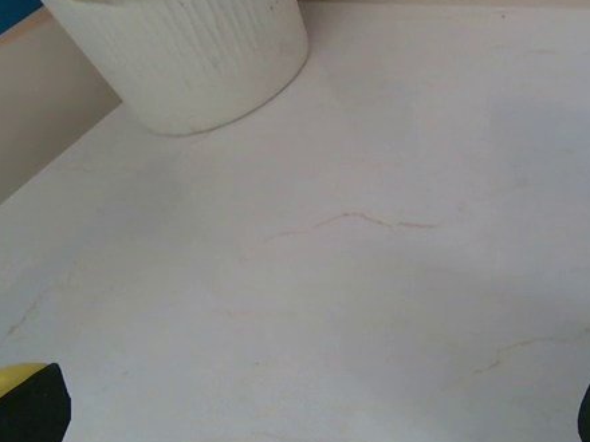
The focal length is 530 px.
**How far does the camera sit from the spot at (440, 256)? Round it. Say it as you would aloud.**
Thirty-four centimetres.

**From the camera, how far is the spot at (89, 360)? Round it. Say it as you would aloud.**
Thirty-nine centimetres.

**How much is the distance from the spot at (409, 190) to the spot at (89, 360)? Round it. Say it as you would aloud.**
Twenty-seven centimetres.

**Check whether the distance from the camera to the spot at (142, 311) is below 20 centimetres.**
No.

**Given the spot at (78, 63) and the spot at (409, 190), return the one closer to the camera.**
The spot at (409, 190).

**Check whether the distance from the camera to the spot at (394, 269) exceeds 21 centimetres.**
Yes.

